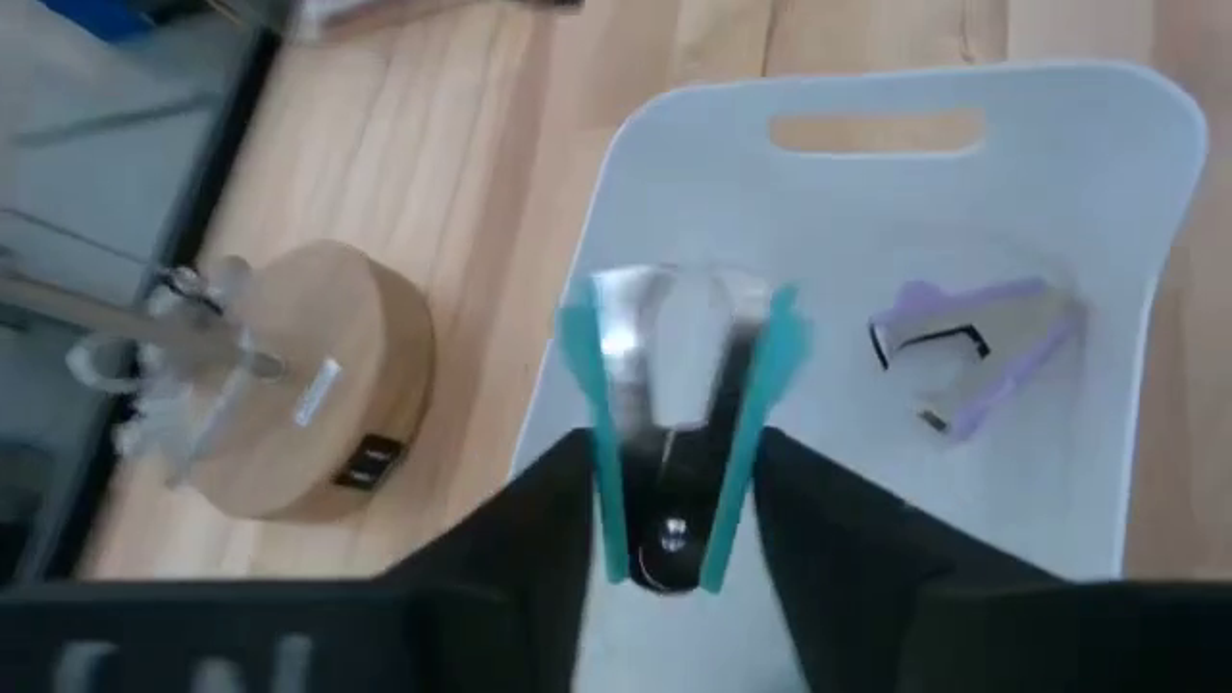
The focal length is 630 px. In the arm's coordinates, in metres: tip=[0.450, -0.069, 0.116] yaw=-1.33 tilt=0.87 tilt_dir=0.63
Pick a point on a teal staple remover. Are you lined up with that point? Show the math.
Teal staple remover: at (740, 462)
Spot straight below the gripper: (679, 460)
Gap right in the picture ≈ 0.013 m
Gap up in the picture ≈ -0.005 m
Picture right, in the arm's axes = (cos(yaw), sin(yaw)) = (cos(-1.33), sin(-1.33)) = (0.238, -0.971)
Picture up, in the arm's axes = (-sin(yaw), cos(yaw)) = (0.971, 0.238)
Move = gap right × picture right + gap up × picture up = 0.013 × (0.238, -0.971) + (-0.005) × (0.971, 0.238) = (-0.002, -0.014) m
Goal = tip + move = (0.450, -0.069) + (-0.002, -0.014) = (0.448, -0.083) m
Length of the move = √((-0.002)² + (-0.014)²) = 0.014 m
Lined up (within 0.02 m)? 0.014 < 0.02, so yes
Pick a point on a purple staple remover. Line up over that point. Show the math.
Purple staple remover: at (973, 347)
Spot straight below the gripper: (679, 460)
Gap right in the picture ≈ 0.063 m
Gap up in the picture ≈ 0.055 m
Picture right, in the arm's axes = (cos(yaw), sin(yaw)) = (cos(-1.33), sin(-1.33)) = (0.238, -0.971)
Picture up, in the arm's axes = (-sin(yaw), cos(yaw)) = (0.971, 0.238)
Move = gap right × picture right + gap up × picture up = 0.063 × (0.238, -0.971) + 0.055 × (0.971, 0.238) = (0.068, -0.048) m
Goal = tip + move = (0.450, -0.069) + (0.068, -0.048) = (0.518, -0.117) m
Length of the move = √(0.068² + (-0.048)²) = 0.083 m
Lined up before moving (within 0.02 m)? 0.083 ≥ 0.02, so no
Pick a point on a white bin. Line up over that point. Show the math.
White bin: at (1155, 230)
Spot straight below the gripper: (679, 460)
Gap right in the picture ≈ 0.098 m
Gap up in the picture ≈ 0.055 m
Picture right, in the arm's axes = (cos(yaw), sin(yaw)) = (cos(-1.33), sin(-1.33)) = (0.238, -0.971)
Picture up, in the arm's axes = (-sin(yaw), cos(yaw)) = (0.971, 0.238)
Move = gap right × picture right + gap up × picture up = 0.098 × (0.238, -0.971) + 0.055 × (0.971, 0.238) = (0.077, -0.082) m
Goal = tip + move = (0.450, -0.069) + (0.077, -0.082) = (0.527, -0.151) m
Length of the move = √(0.077² + (-0.082)²) = 0.112 m
Lined up before moving (within 0.02 m)? 0.112 ≥ 0.02, so no
